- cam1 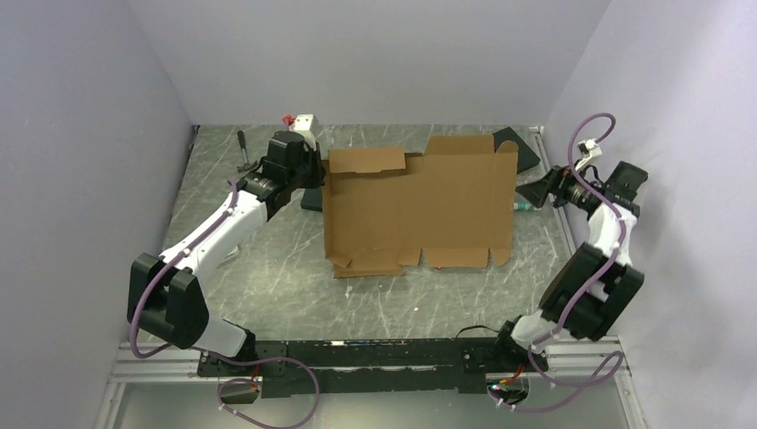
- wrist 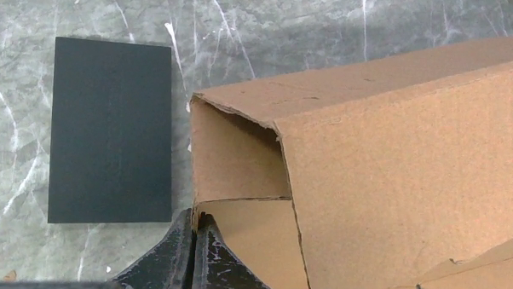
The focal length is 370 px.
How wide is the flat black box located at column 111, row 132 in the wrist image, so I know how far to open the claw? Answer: approximately 3.9 in
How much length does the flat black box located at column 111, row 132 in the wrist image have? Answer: approximately 6.2 in
